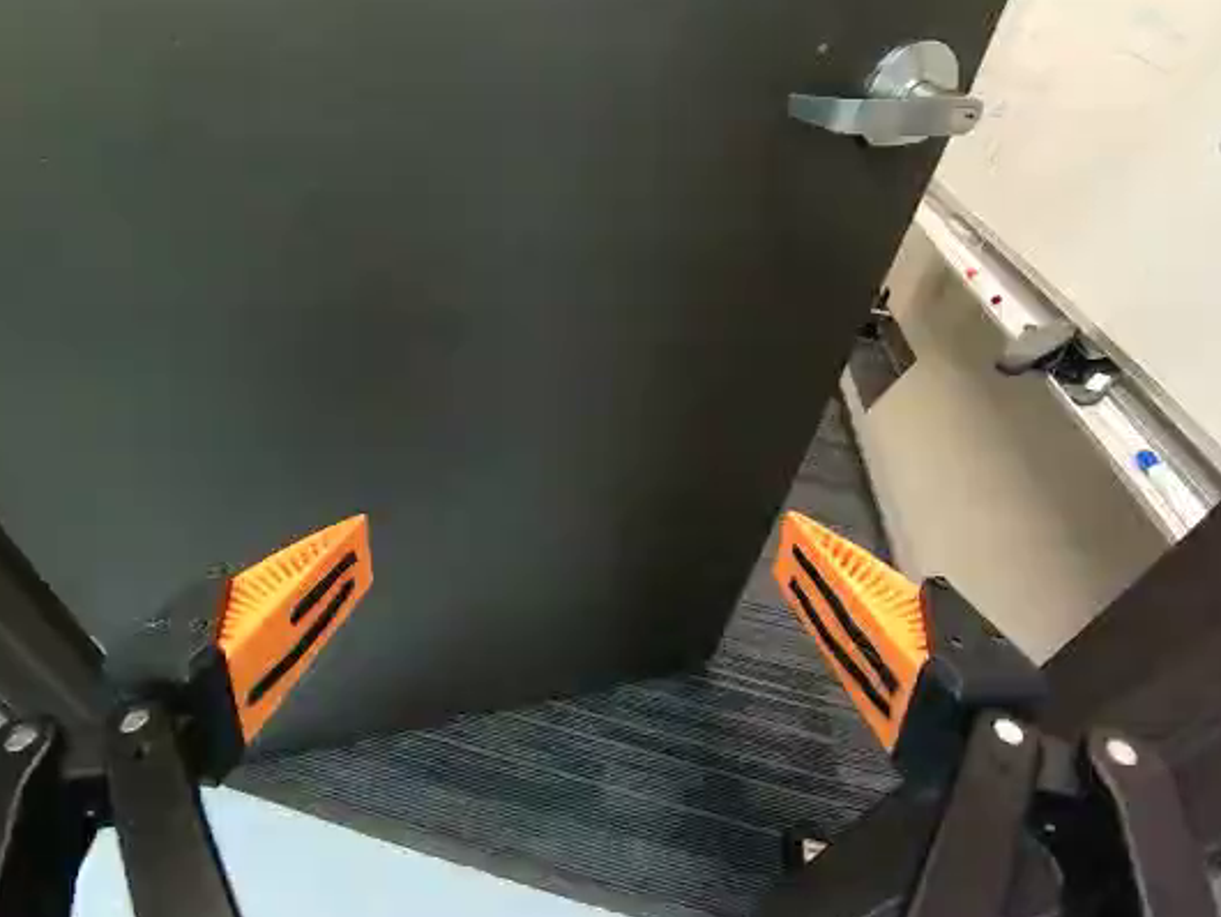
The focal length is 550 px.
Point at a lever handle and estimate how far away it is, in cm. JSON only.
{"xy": [895, 102], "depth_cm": 45.2}
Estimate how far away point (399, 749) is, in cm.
95.7
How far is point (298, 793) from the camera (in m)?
0.897
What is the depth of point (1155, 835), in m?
0.081
